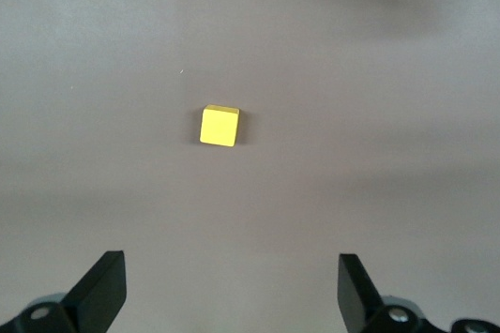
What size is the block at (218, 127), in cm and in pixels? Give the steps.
Physical span: about 5.6 cm
Edge pixels: (216, 144), (222, 106)
Span in the image = sqrt((222 - 216)^2 + (144 - 106)^2) = 38 px
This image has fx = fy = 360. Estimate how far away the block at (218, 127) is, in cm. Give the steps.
Distance from the camera = focal length * physical span / span in the image = 360 * 5.6 / 38 = 53.1 cm
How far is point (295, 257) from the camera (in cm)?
61.9
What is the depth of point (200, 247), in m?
0.614
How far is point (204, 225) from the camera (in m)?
0.606
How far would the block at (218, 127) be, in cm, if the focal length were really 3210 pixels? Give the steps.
Distance from the camera = focal length * physical span / span in the image = 3210 * 5.6 / 38 = 473.1 cm
